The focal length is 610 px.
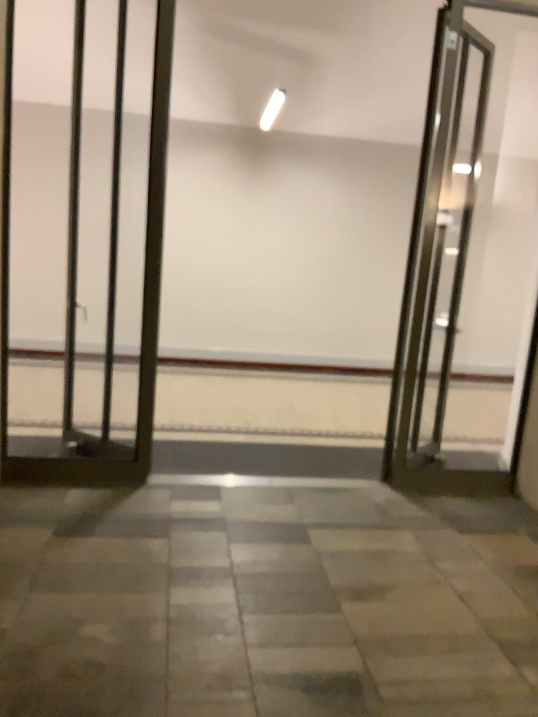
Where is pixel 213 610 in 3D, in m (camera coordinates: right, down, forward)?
(-0.23, 1.10, 2.57)

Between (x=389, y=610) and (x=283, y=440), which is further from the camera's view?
(x=283, y=440)

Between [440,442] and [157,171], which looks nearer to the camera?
[157,171]

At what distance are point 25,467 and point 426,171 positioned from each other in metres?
3.09

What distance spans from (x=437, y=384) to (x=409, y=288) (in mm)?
1053

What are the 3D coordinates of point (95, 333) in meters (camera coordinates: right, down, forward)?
(-1.13, -0.11, 3.96)

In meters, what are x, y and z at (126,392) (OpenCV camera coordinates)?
(-0.99, 0.29, 4.23)

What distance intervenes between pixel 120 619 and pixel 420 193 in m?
2.93

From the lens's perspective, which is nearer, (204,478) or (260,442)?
(204,478)

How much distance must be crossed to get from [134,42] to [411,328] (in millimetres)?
2840

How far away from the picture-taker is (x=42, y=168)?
11.9 ft

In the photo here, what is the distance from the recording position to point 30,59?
3.54 m

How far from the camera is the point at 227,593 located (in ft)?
8.89

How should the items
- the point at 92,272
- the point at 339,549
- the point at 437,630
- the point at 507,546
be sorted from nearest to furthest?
the point at 437,630 < the point at 339,549 < the point at 507,546 < the point at 92,272

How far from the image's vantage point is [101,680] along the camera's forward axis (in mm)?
2105

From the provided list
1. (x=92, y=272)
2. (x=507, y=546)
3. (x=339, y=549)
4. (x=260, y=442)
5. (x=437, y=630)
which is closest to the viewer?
(x=437, y=630)

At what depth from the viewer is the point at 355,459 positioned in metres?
4.56

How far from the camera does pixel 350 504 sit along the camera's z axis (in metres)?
3.82

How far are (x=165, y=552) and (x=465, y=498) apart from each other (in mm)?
2099

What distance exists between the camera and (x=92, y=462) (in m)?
3.92

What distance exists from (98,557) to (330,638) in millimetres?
1173

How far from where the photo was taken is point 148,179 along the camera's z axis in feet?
11.8

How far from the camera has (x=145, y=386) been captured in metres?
3.79
